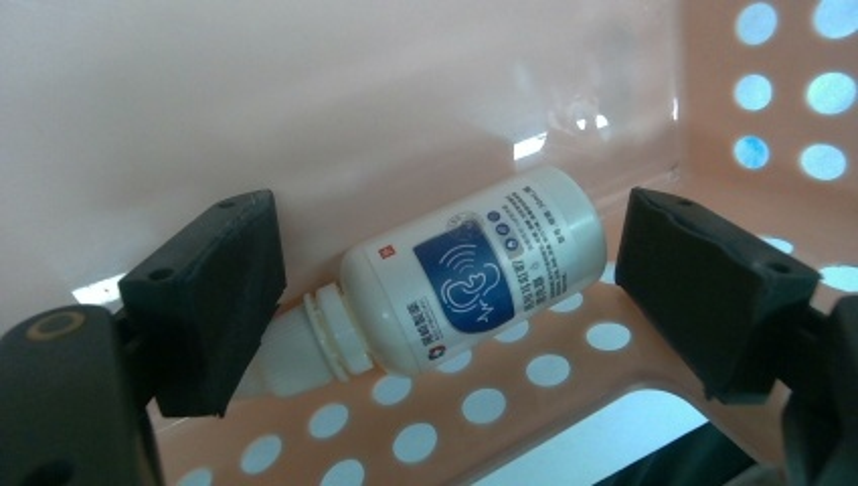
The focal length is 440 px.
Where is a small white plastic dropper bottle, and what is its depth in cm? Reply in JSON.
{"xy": [448, 278], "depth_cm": 8.3}
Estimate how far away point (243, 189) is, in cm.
9.4
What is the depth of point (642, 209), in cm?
8.3
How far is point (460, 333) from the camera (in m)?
0.085
